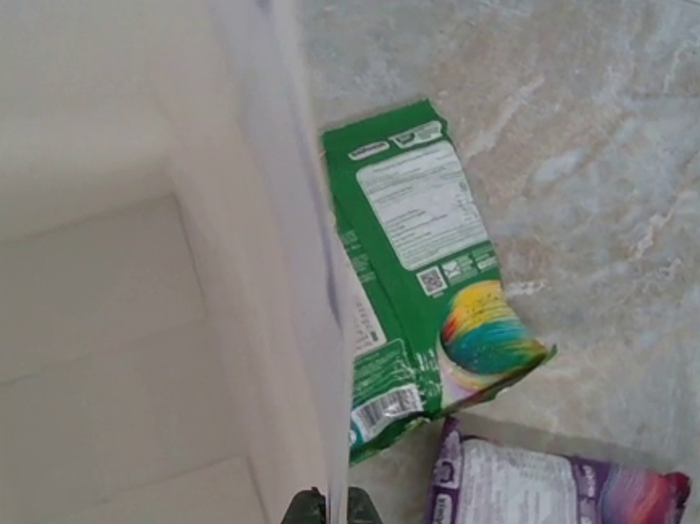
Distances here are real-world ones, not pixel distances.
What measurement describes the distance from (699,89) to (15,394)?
42.8cm

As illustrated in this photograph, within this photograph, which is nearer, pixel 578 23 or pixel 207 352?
pixel 207 352

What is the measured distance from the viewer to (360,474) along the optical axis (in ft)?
1.048

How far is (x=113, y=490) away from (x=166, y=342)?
0.244ft

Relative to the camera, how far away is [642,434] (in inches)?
14.12

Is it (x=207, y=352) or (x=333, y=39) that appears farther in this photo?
(x=333, y=39)

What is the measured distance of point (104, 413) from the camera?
0.292 m

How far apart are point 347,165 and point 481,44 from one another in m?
0.123

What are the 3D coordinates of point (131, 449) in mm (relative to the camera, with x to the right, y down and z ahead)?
(-105, 90, 293)

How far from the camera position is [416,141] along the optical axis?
1.110ft

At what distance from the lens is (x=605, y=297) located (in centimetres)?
36.9

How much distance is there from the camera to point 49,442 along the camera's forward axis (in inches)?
11.07

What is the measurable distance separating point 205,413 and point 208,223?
0.093 metres

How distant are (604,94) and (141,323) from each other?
30.0cm

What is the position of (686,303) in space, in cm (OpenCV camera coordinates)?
(19.9, 2.5, 38.0)

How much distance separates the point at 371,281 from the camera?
0.306 meters

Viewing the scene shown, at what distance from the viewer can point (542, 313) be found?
0.359 metres

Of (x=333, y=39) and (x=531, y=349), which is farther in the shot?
(x=333, y=39)

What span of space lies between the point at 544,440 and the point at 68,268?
0.867 ft

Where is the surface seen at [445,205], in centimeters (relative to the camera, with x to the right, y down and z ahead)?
(4.8, -2.8, 32.6)

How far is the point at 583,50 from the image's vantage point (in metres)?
0.396

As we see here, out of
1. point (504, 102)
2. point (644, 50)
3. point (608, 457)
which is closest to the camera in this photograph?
point (608, 457)

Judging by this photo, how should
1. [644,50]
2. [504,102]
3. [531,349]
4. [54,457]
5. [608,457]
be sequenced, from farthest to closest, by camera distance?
[644,50], [504,102], [608,457], [531,349], [54,457]
